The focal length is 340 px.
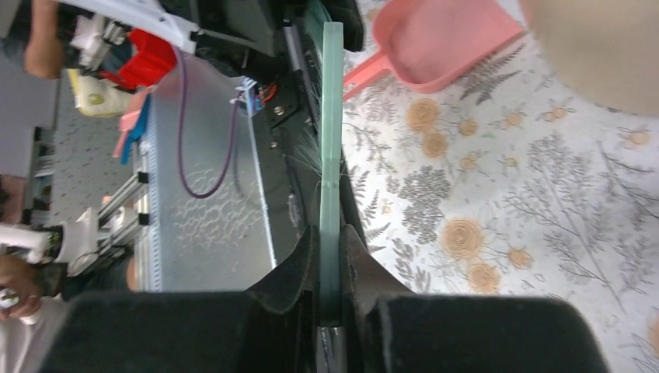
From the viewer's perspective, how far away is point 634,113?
0.270 m

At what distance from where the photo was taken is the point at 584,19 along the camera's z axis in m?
0.302

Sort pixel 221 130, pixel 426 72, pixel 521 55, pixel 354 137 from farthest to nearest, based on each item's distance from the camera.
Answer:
pixel 221 130 → pixel 354 137 → pixel 426 72 → pixel 521 55

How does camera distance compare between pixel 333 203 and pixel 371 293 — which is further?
pixel 333 203

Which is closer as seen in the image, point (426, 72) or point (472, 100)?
point (472, 100)

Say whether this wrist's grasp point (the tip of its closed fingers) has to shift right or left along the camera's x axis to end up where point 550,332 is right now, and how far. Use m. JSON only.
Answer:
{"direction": "right", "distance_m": 0.022}

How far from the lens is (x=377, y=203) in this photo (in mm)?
406

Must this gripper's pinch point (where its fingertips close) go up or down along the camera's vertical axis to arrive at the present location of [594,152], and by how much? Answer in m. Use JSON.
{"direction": "up", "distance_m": 0.050}

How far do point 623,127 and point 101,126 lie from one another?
2.633m

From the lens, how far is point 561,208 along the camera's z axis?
291 mm

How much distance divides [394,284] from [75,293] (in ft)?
3.988

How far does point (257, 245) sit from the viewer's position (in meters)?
0.524

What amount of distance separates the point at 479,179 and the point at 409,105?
12.3 cm

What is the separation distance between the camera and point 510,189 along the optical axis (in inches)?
12.52

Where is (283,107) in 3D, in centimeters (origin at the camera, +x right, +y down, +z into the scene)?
(-7.8, -13.0, 52.9)

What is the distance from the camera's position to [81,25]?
120.0 centimetres

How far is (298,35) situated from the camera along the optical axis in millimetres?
554

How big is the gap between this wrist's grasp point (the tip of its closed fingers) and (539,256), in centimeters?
23.8

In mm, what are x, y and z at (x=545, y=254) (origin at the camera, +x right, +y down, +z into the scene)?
(187, 56, 293)

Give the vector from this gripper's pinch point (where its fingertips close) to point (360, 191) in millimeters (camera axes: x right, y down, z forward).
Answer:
(36, -17, 275)

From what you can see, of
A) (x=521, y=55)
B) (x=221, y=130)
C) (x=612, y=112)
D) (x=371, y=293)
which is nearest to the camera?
(x=371, y=293)

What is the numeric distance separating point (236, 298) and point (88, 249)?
3.531 ft

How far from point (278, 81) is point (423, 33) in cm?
24.5

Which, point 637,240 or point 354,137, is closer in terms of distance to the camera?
point 637,240

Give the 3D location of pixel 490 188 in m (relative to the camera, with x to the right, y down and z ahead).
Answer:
(0.155, -0.002, 0.329)

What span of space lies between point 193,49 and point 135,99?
600 mm

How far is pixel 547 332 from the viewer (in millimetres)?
32
